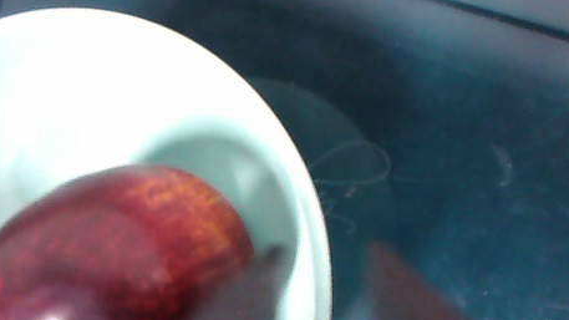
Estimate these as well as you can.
Q1. how far do I still have to push forward to be even with the bowl at pixel (x=41, y=105)
No need to be exact. Tell me briefly.
A1. About 35 millimeters along the axis.

Q2. How much further along its pointing direction must the tool tip go to reach the level of the tray at pixel (x=513, y=167)? No need to be exact. Tell me briefly.
A2. The tray at pixel (x=513, y=167): 36 millimeters.

Q3. Current distance from fingertips to the plum at pixel (x=103, y=284)? No need to be exact. Tell me briefly.
A3. Something like 46 millimeters.

Q4. Does the hand's line of travel pass the tray at pixel (x=513, y=167) at a distance of 28 millimeters or less? (yes/no)
A4. No

